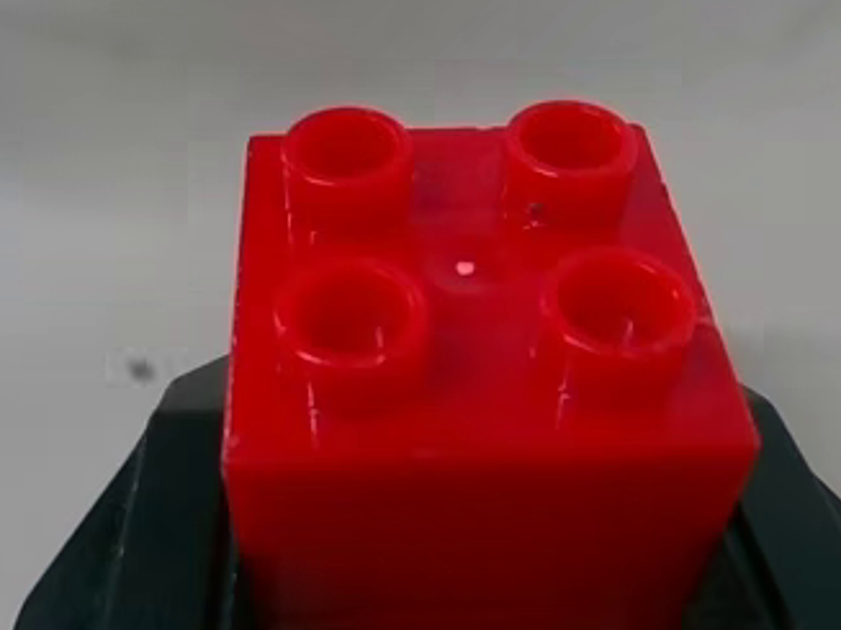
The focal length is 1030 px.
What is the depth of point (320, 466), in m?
0.061
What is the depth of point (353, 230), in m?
0.073
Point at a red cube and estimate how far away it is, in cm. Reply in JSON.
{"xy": [492, 443], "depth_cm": 6.1}
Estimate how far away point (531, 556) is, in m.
0.066
